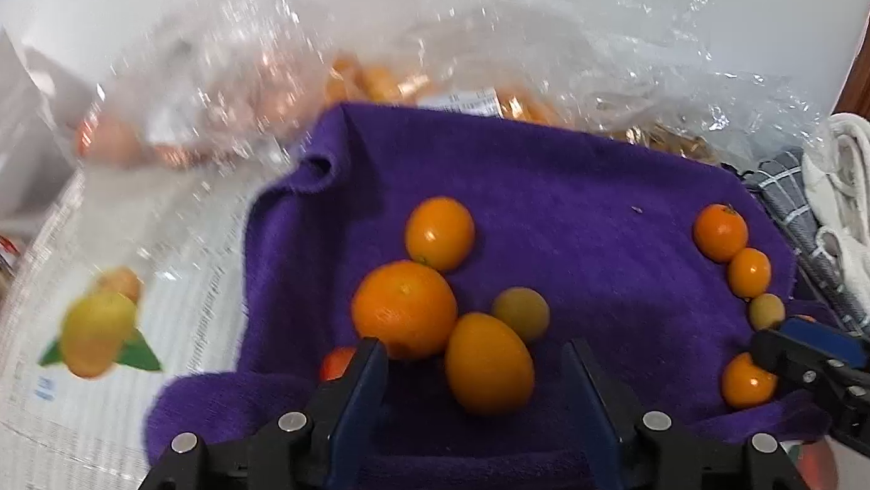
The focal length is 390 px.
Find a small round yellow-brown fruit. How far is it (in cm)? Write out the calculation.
Pixel: (520, 309)
Endpoints: (502, 293), (546, 330)
Size in pixels = √((546 - 502)² + (330 - 293)²) = 57 px
Physical size ≈ 2.4 cm
Distance from the camera = focal length · physical size / size in pixels = 390 · 2.4 / 57 = 16.4 cm
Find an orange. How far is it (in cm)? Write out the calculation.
Pixel: (440, 226)
Endpoints: (408, 219), (472, 245)
Size in pixels = √((472 - 408)² + (245 - 219)²) = 69 px
Physical size ≈ 3.2 cm
Distance from the camera = focal length · physical size / size in pixels = 390 · 3.2 / 69 = 18.1 cm
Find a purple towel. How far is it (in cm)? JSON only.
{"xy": [587, 221], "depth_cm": 23.8}
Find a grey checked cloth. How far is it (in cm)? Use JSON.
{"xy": [779, 187], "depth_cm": 29.1}
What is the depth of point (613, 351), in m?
0.17
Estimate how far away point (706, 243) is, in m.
0.23
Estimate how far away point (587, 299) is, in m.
0.19
